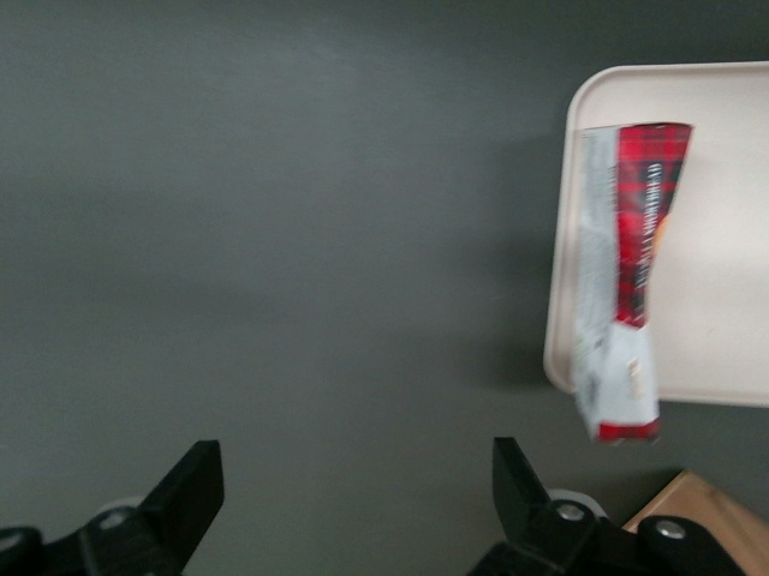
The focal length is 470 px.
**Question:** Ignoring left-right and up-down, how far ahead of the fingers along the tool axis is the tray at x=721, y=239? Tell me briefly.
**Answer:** 21.2 cm in the pointing direction.

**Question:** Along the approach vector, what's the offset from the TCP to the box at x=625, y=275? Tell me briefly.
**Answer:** Approx. 12.7 cm.

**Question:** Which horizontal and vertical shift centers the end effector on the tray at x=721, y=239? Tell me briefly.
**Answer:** Roughly 27.6 cm right and 6.1 cm up.

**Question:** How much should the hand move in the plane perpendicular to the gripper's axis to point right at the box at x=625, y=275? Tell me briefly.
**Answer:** Correction is 15.7 cm right and 4.3 cm up.

